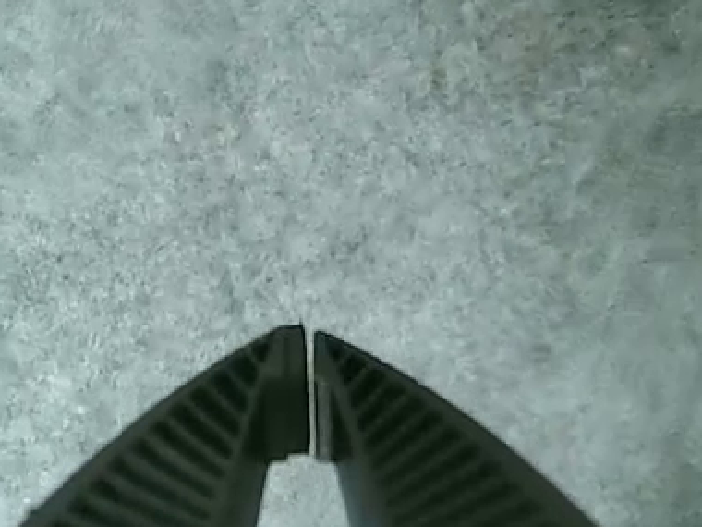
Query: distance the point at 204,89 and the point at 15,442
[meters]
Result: 0.136 meters
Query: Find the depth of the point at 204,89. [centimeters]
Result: 24.9 centimeters
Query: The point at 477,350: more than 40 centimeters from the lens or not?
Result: nope
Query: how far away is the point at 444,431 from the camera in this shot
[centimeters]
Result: 10.7 centimeters
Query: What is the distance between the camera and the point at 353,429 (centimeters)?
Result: 11.0 centimeters
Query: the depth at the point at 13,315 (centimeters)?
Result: 27.6 centimeters
